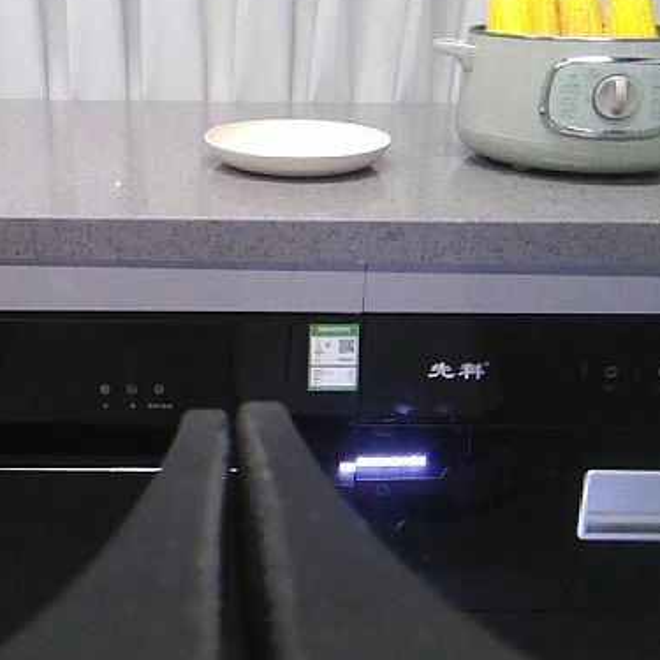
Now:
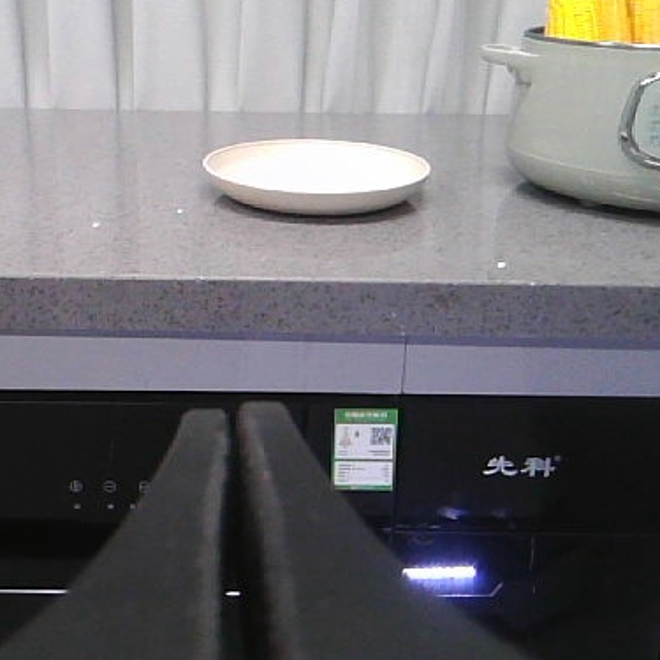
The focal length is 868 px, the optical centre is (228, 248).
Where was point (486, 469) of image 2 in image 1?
[430, 372]
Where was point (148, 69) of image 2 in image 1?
[155, 65]
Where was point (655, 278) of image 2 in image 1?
[557, 217]
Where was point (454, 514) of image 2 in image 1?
[406, 410]
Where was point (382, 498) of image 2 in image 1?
[349, 398]
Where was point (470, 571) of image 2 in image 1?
[422, 459]
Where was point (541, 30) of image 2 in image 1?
[483, 27]
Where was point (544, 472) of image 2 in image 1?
[476, 375]
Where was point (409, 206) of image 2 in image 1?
[372, 170]
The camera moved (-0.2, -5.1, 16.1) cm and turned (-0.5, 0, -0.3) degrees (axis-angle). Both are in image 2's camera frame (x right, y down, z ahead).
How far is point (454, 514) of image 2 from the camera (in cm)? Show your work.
Match in image 1: (406, 410)
Lens distortion: small
Without the rotation = (406, 410) rotated by (0.5, 0, 0.3) degrees = (405, 403)
Parallax in y = 403 - 514 = -111 px
Pixels from centre = 403 - 248 = 155 px
Depth = (focal length * move down - pixels from centre * move ahead) / parallax = (868 * (-5.1) - 155 * 16.1) / (-111) = (-4426.8 - 2495.5) / (-111) = -6922.3 / (-111) = 62.4 cm
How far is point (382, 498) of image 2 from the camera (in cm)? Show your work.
Match in image 1: (349, 398)
Lens distortion: small
Without the rotation = (349, 398) rotated by (0.5, 0, 0.3) degrees = (348, 391)
Parallax in y = 391 - 498 = -107 px
Pixels from centre = 391 - 248 = 143 px
Depth = (focal length * move down - pixels from centre * move ahead) / parallax = (868 * (-5.1) - 143 * 16.1) / (-107) = (-4426.8 - 2302.3) / (-107) = -6729.1 / (-107) = 62.9 cm
